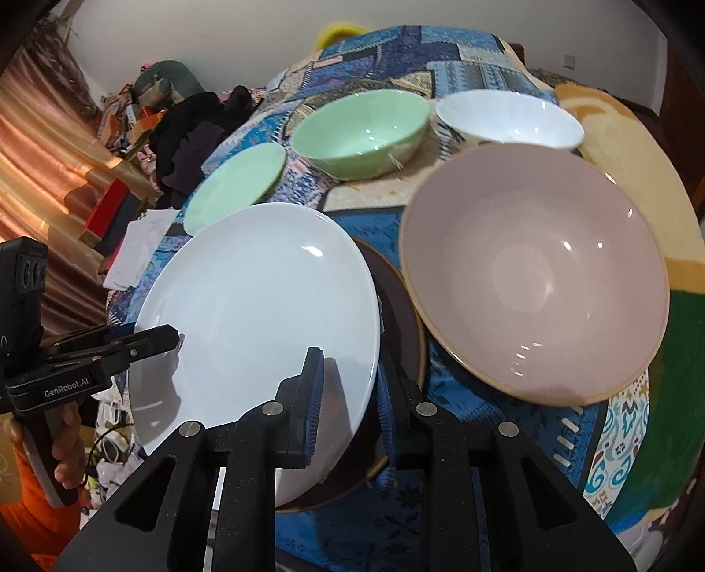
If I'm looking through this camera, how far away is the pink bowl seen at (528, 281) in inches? Close to 5.5 inches.
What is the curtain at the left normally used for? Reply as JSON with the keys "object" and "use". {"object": "curtain", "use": "covering a window to block light and give privacy"}
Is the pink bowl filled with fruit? No, it's empty.
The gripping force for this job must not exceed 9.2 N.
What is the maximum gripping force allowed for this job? 9.2 N
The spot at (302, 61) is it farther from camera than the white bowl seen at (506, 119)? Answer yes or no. Yes
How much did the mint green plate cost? Can't tell from the photo.
